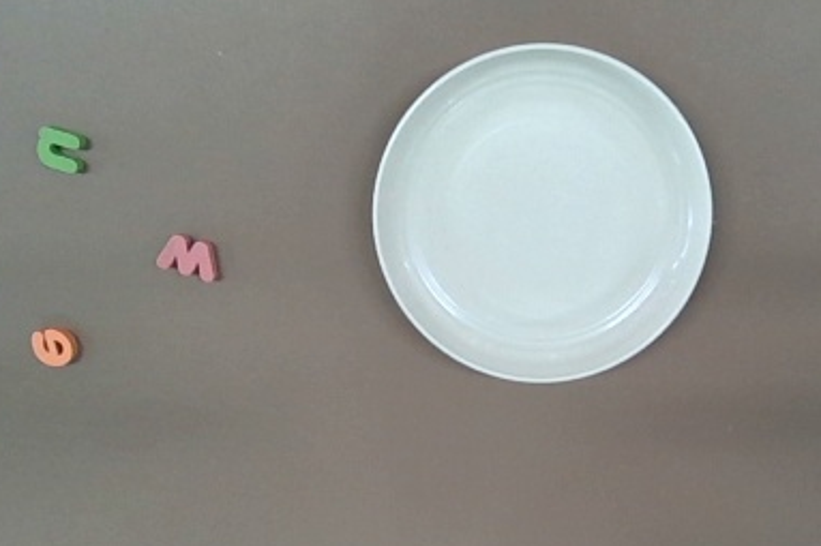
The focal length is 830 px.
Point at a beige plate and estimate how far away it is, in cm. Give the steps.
Location: (543, 213)
Endpoints: (371, 213), (712, 213)
Size in pixels = 712 - 371 = 341 px
Actual size ≈ 20.0 cm
Depth = focal length × actual size / size in pixels = 830 × 20.0 / 341 = 48.7 cm
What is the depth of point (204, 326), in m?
0.54
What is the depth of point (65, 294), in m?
0.53
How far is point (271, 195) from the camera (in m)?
0.51
